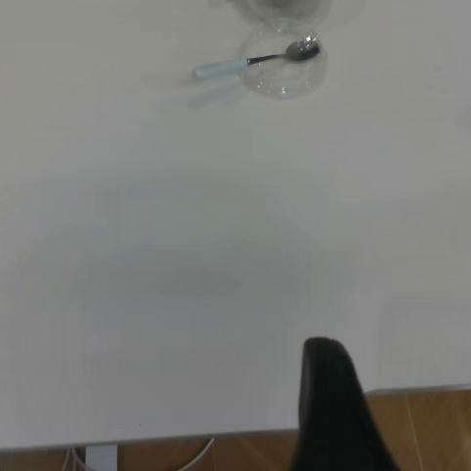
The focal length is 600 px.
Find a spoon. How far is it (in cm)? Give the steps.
Pixel: (306, 48)
Opposite edges: (195, 78), (318, 44)
Size in the image = √((318 − 195)² + (78 − 44)²) = 128 px
Actual size ≈ 12.8 cm
Depth = focal length × actual size ÷ size in the image = 600 × 12.8 ÷ 128 = 60.0 cm
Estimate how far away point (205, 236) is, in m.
0.513
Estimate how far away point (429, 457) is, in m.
1.213
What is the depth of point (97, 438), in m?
0.444
